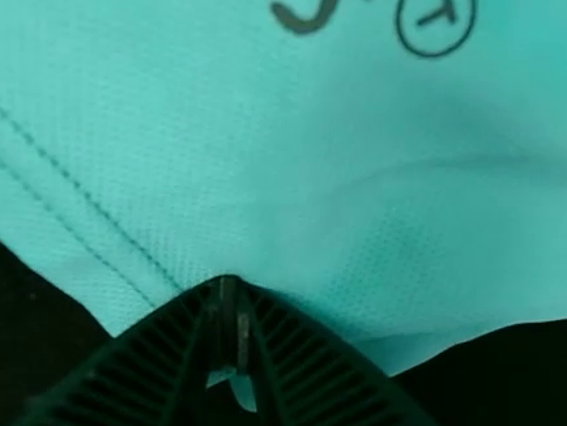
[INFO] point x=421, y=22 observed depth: 9.7 centimeters
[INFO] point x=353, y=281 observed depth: 12.2 centimeters
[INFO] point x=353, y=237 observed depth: 11.9 centimeters
